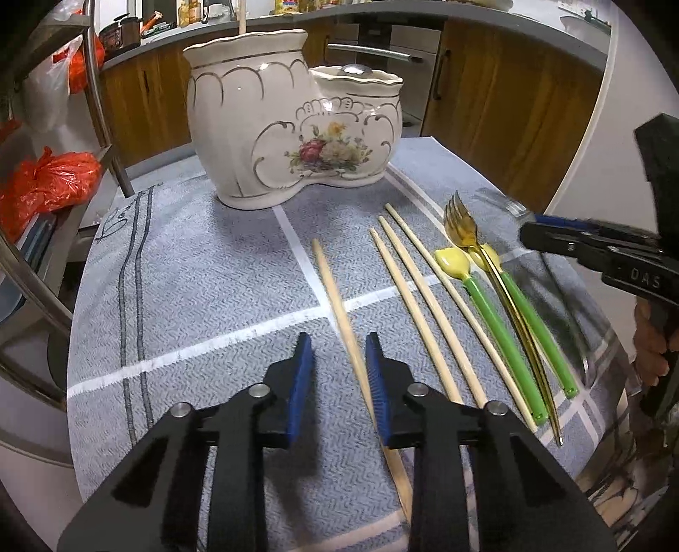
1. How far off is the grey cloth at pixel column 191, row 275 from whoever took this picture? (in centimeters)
15.1
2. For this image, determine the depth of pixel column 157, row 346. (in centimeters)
12.0
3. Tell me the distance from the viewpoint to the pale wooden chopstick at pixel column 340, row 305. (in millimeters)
146
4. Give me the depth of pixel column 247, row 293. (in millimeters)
147
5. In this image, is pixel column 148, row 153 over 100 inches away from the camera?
No.
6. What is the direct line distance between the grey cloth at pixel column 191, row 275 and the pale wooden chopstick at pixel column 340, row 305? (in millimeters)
97
